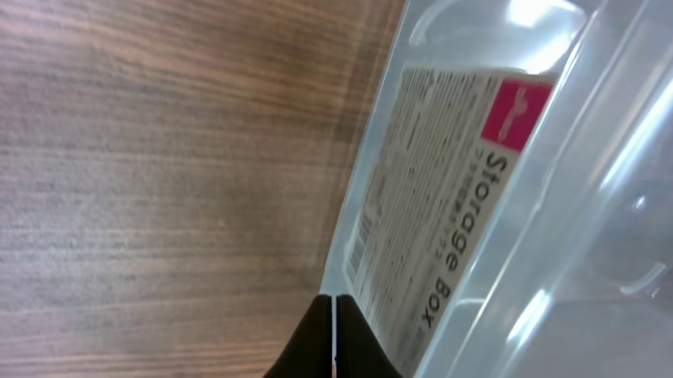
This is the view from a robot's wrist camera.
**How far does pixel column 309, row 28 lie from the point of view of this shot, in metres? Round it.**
Depth: 0.12 metres.

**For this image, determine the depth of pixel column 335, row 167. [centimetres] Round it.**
About 14 centimetres from the camera.

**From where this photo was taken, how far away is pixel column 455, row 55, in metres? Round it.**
The camera is 0.14 metres from pixel column 455, row 55.

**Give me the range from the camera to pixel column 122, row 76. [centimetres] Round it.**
11 centimetres or so.

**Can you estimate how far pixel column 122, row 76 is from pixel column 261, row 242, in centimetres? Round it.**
Around 8 centimetres, point to point.

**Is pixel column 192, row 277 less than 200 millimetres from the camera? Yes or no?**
yes

